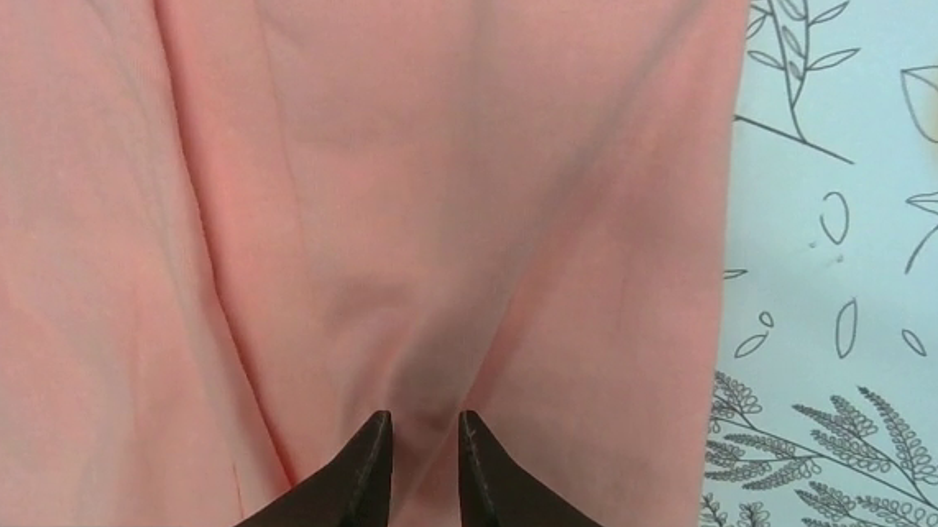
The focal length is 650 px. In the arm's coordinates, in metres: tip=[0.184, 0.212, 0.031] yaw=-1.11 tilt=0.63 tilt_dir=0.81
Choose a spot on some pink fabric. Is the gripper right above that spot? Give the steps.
Pink fabric: pixel (243, 196)
Spot straight below the gripper: (432, 411)
Offset right in the image ≈ -0.045 m
Offset up in the image ≈ 0.050 m
Image right, in the arm's axes = (cos(yaw), sin(yaw)) = (cos(-1.11), sin(-1.11)) = (0.445, -0.896)
Image up, in the arm's axes = (-sin(yaw), cos(yaw)) = (0.896, 0.445)
Move = offset right × image right + offset up × image up = -0.045 × (0.445, -0.896) + 0.050 × (0.896, 0.445) = (0.025, 0.063) m
Target = tip + move = (0.184, 0.212) + (0.025, 0.063) = (0.209, 0.275) m
Length of the move = √(0.025² + 0.063²) = 0.068 m
Lined up (within 0.02 m)? 0.068 ≥ 0.02, so no
